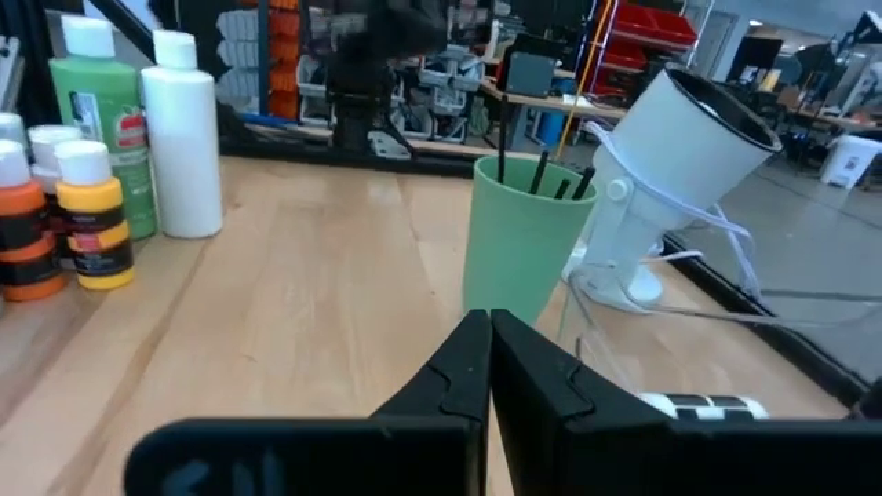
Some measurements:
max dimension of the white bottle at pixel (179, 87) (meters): 0.162
